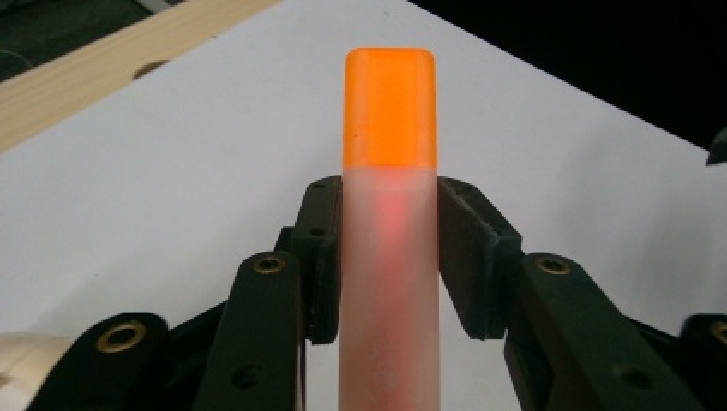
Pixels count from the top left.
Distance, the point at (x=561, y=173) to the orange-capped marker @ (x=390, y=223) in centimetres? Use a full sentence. Going straight from the point at (x=561, y=173) to the orange-capped marker @ (x=390, y=223) covers 27.3 cm.
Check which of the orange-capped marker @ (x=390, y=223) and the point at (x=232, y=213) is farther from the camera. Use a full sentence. Comparing the orange-capped marker @ (x=390, y=223) with the point at (x=232, y=213), the object at greater depth is the point at (x=232, y=213).
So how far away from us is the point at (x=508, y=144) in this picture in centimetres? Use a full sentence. Seen from the camera, the point at (x=508, y=144) lies at a depth of 31.6 cm.
